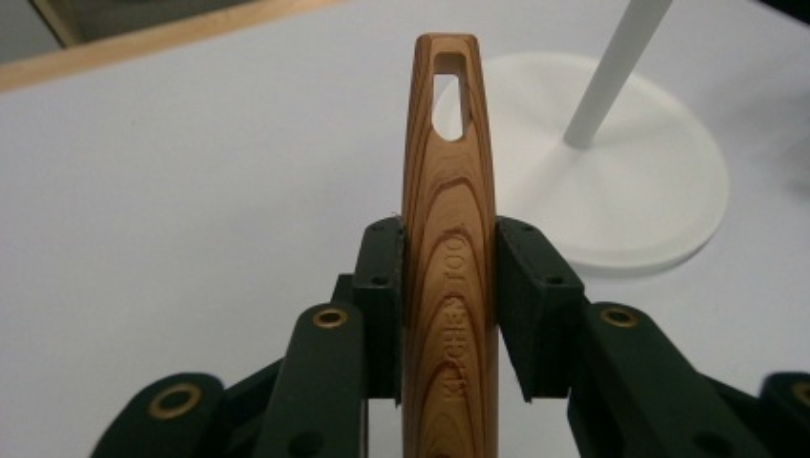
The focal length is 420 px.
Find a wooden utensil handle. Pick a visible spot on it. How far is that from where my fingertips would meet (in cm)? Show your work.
Where the fingertips would meet: at (440, 256), depth ≈ 11.4 cm
Wooden utensil handle: at (447, 195), depth ≈ 9.7 cm
Ahead = object depth - fingertip depth = 9.7 - 11.4 = -1.7 cm
Right of the fingertips ≈ 0.0 cm
Down from the fingertips ≈ -1.5 cm
Straight-line distance = √(ahead² + right² + down²) = √((-1.7)² + 0.0² + (-1.5)²) = 2.3 cm
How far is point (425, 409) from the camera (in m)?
0.088
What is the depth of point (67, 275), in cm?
22.1
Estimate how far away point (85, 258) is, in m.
0.227
